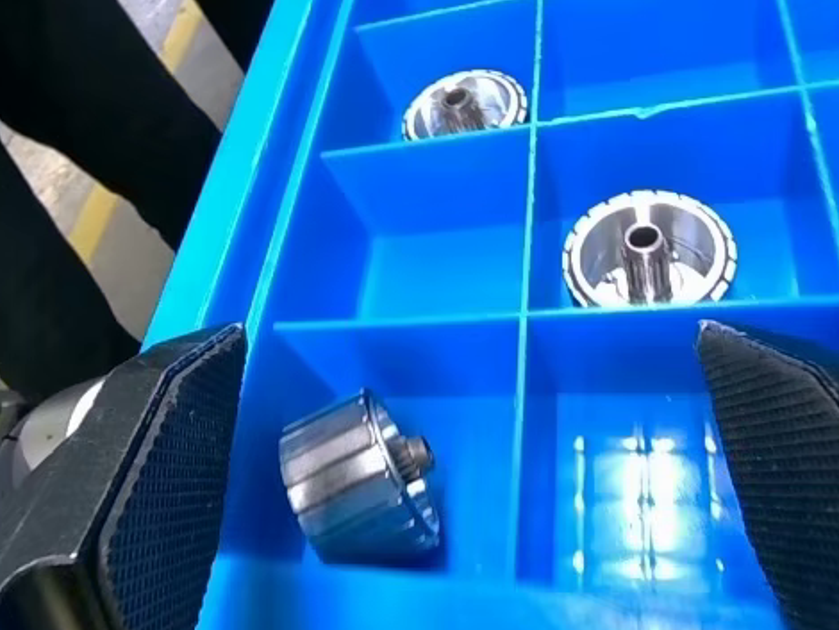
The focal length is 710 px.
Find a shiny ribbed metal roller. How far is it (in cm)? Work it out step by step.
Pixel: (363, 509)
Edge pixels: (328, 407), (398, 560)
Span in the image = √((398 − 328)² + (560 − 407)²) = 168 px
Actual span ≈ 3.0 cm
Depth = focal length × actual span / span in the image = 710 × 3.0 / 168 = 12.7 cm
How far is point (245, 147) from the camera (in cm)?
16.0
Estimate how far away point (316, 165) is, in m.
0.168
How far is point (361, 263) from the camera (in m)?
0.179
